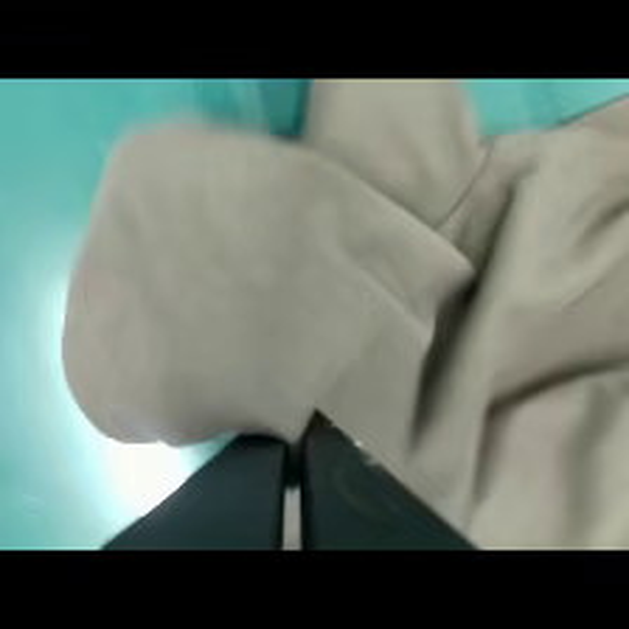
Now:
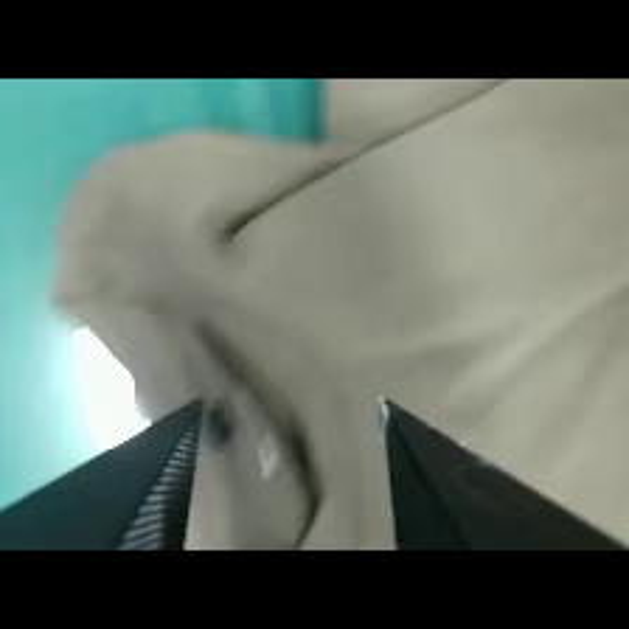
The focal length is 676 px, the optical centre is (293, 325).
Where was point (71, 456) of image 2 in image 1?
[50, 349]
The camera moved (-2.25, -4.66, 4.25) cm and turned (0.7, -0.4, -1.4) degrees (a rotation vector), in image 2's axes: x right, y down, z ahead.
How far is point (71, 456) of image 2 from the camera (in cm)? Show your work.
In image 1: (50, 349)
Lens distortion: small
With the camera's turn undone = (50, 349) rotated by (-0.7, 0.4, 1.4) degrees = (55, 351)
Parallax in y = 351 - 456 = -105 px
Pixels from centre = 351 - 325 = 26 px
Depth = (focal length × move down - pixels from centre × move ahead) / parallax = (676 × (-4.66) - 26 × 4.25) / (-105) = (-3150.16 - 110.5) / (-105) = -3260.66 / (-105) = 31.1 cm
